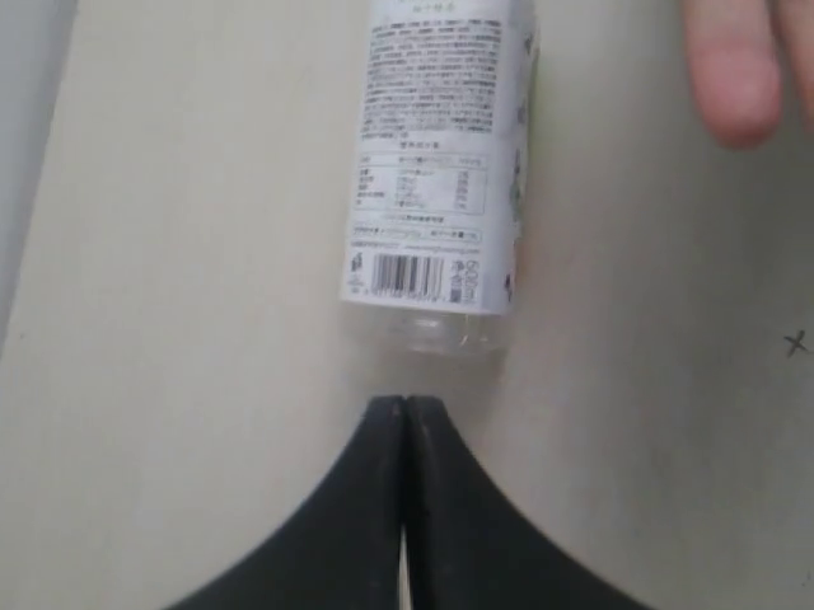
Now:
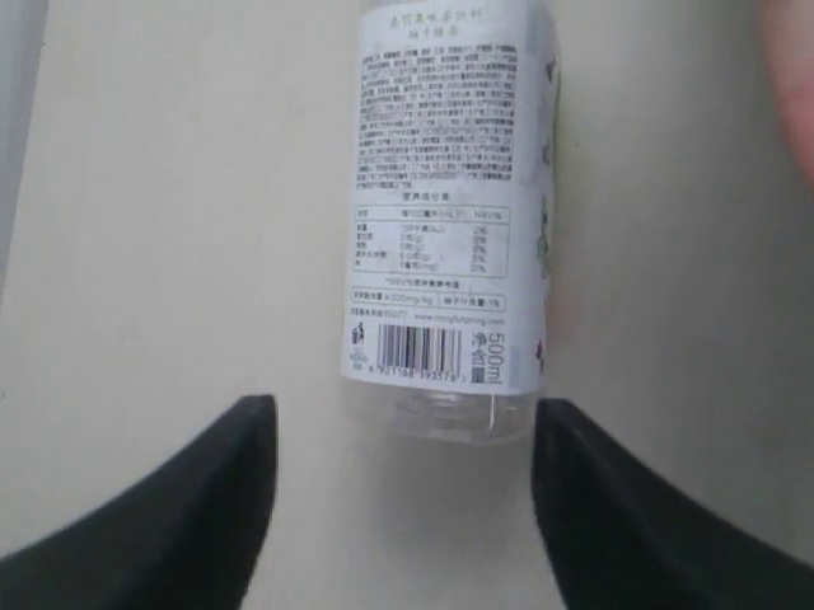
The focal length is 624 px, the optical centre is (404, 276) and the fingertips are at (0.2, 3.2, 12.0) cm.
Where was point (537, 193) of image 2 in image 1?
[512, 146]
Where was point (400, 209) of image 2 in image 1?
[397, 155]
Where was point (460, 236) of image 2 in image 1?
[446, 179]
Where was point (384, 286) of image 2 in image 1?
[381, 222]
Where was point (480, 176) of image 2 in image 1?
[465, 128]
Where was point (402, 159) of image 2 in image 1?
[401, 113]
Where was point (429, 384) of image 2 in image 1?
[414, 304]
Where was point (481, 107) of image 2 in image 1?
[469, 71]
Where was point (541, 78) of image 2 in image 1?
[520, 49]
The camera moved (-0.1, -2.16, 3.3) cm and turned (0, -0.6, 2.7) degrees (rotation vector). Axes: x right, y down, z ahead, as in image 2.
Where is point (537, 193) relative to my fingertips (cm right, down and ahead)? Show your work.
Match in image 1: (512, 146)
Lens distortion: small
Corrected for the turn = (512, 146) rotated by (0, 0.6, -2.7) degrees = (512, 141)
Disparity in y = 141 - 193 = -52 px
Pixels from centre = 141 - 276 = -135 px
Depth = (focal length * move down - pixels from centre * move ahead) / disparity = (624 * (-2.16) - (-135) * 3.3) / (-52) = (-1347.84 - (-445.5)) / (-52) = -902.34 / (-52) = 17.4 cm
Right of the camera = (x - centre x) * depth / focal length = (537 - 404) * 17.4 / 624 = 3.7 cm
Down from the camera = (y - centre y) * depth / focal length = (193 - 276) * 17.4 / 624 = -2.3 cm
From the fingertips = (right, down, depth) - fingertips = (3.7, -2.3, 17.4) - (0.2, 3.2, 12.0) = (3.5, -5.5, 5.4) cm
Would closing now pinch that exact spot? no
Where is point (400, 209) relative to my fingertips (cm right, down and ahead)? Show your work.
Match in image 1: (397, 155)
Lens distortion: small
Corrected for the turn = (397, 155) rotated by (0, 0.6, -2.7) degrees = (398, 155)
Disparity in y = 155 - 209 = -54 px
Pixels from centre = 155 - 276 = -121 px
Depth = (focal length * move down - pixels from centre * move ahead) / disparity = (624 * (-2.16) - (-121) * 3.3) / (-54) = (-1347.84 - (-399.3)) / (-54) = -948.54 / (-54) = 17.6 cm
Right of the camera = (x - centre x) * depth / focal length = (400 - 404) * 17.6 / 624 = -0.1 cm
Down from the camera = (y - centre y) * depth / focal length = (209 - 276) * 17.6 / 624 = -1.9 cm
From the fingertips = (right, down, depth) - fingertips = (-0.1, -1.9, 17.6) - (0.2, 3.2, 12.0) = (-0.3, -5.1, 5.6) cm
Would closing now pinch that exact spot? no
